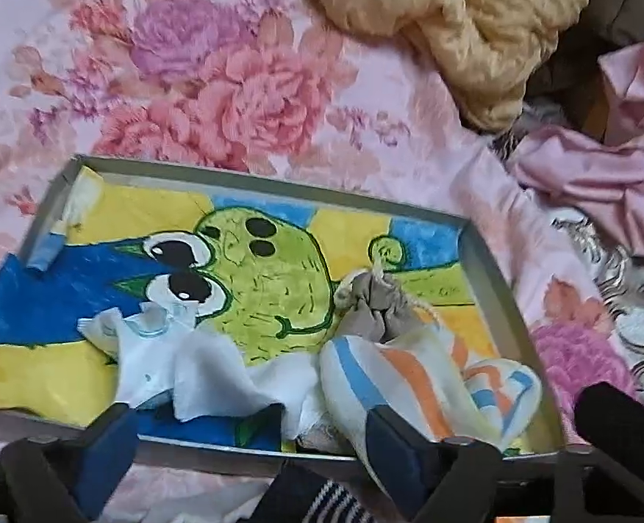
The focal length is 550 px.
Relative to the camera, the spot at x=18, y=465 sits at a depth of 0.081 m.
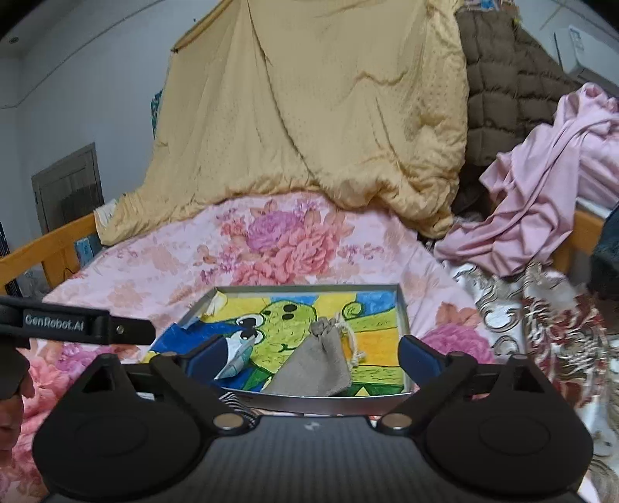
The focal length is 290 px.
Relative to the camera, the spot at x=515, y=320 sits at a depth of 0.290 m.
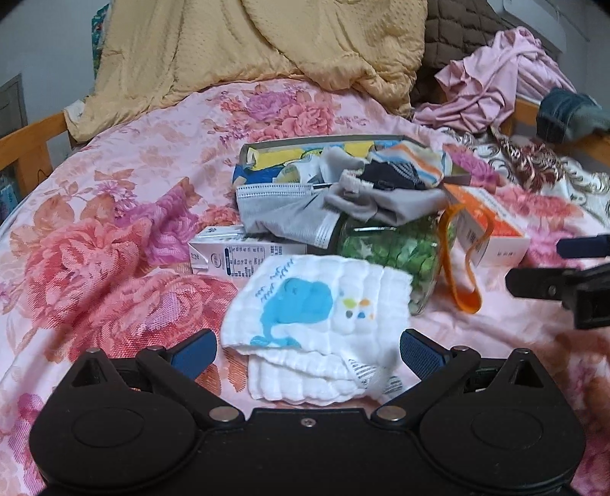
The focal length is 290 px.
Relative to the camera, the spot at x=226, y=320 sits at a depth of 0.169 m.
